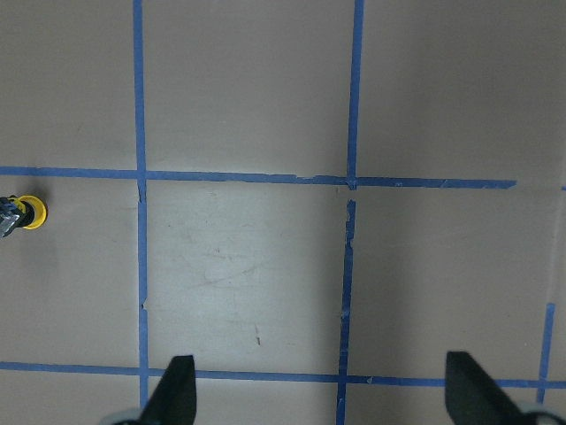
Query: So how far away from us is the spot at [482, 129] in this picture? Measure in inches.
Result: 17.9 inches.
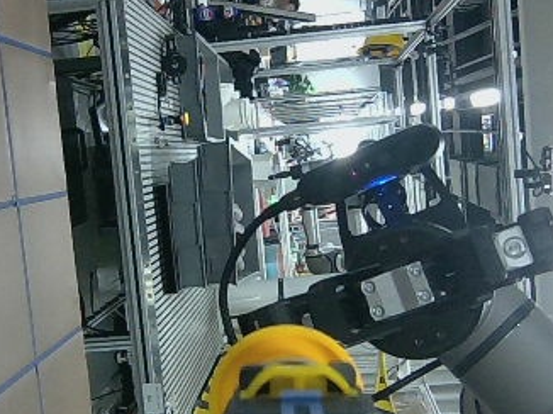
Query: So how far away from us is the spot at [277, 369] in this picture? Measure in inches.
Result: 6.9 inches.
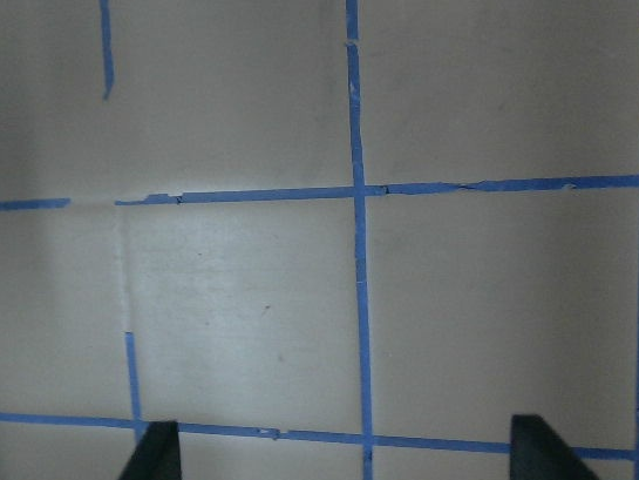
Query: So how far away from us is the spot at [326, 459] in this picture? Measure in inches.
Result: 21.4 inches.
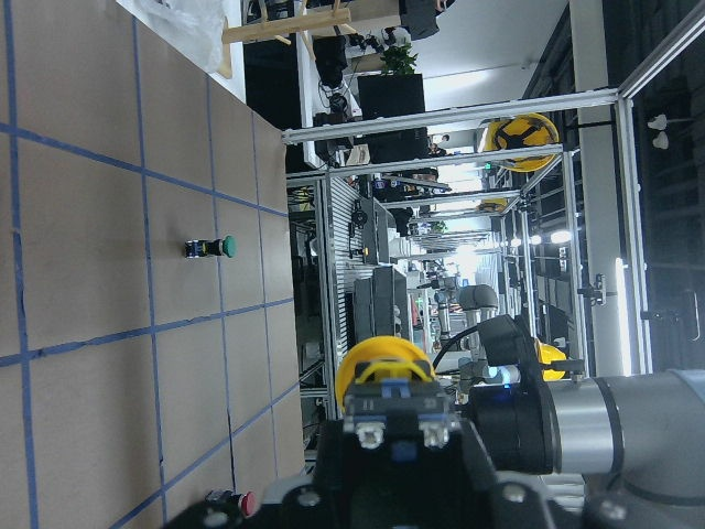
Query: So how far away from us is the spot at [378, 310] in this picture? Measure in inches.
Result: 91.8 inches.
